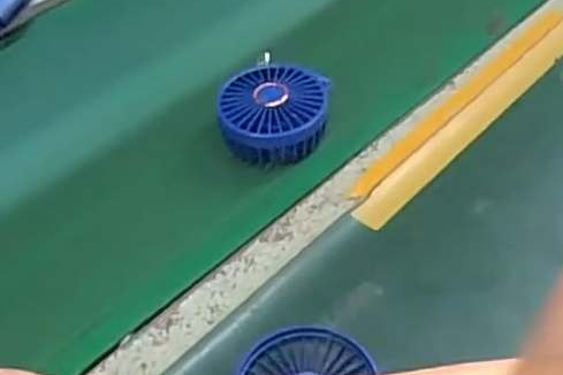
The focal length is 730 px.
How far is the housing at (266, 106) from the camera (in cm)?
59.6
